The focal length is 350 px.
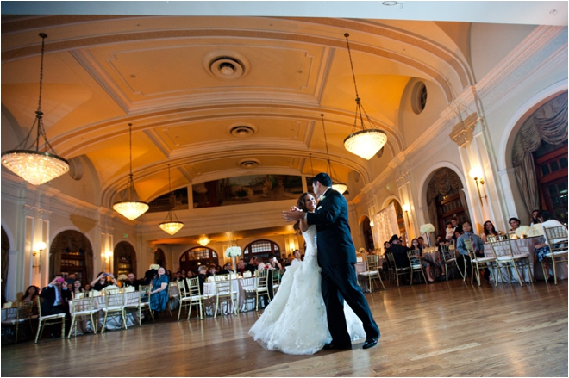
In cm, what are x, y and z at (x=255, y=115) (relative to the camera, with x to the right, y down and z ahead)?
(-90, -227, 1101)

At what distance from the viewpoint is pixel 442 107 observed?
8.71 m

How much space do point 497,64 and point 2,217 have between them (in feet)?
37.1

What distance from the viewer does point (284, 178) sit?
1819cm

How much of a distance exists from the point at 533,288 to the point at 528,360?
11.5 ft

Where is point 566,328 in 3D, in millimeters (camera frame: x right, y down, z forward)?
(1930, 955, 2426)

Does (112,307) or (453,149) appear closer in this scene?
(112,307)

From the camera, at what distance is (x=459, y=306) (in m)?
4.04

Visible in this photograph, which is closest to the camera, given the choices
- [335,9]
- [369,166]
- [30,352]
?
[335,9]

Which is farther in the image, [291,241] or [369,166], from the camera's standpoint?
[291,241]

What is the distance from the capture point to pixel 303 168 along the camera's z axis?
675 inches

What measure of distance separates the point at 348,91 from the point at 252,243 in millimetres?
13692

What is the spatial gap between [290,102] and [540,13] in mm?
6759

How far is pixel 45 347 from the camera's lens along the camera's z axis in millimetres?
5301

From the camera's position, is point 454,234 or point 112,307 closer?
point 112,307

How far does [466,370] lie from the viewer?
187cm

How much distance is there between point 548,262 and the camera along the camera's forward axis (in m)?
5.50

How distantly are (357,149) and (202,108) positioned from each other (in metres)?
4.88

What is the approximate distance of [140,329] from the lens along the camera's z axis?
6.22m

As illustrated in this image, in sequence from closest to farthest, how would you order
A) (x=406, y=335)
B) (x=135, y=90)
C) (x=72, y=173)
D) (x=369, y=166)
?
(x=406, y=335), (x=135, y=90), (x=72, y=173), (x=369, y=166)

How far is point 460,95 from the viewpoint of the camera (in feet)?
25.2

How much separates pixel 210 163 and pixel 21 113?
311 inches

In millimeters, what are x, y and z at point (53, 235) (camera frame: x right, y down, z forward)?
(-7134, 1435, 10938)
